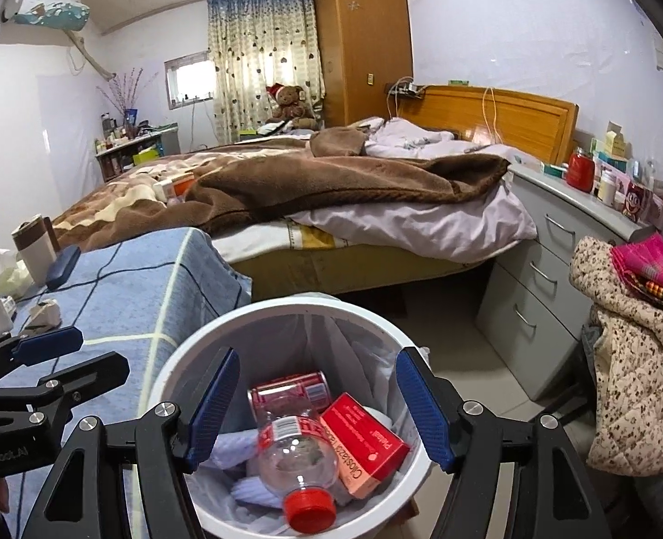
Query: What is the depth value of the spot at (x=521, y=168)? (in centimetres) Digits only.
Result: 59.7
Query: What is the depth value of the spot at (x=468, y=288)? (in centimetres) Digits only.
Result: 107.8
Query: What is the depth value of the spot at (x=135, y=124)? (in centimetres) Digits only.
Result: 200.2
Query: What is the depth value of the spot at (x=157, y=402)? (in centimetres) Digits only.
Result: 18.6
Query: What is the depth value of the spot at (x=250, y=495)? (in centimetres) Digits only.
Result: 20.1
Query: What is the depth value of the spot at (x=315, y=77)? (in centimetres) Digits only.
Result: 215.3
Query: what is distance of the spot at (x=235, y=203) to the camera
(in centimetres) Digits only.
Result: 70.6
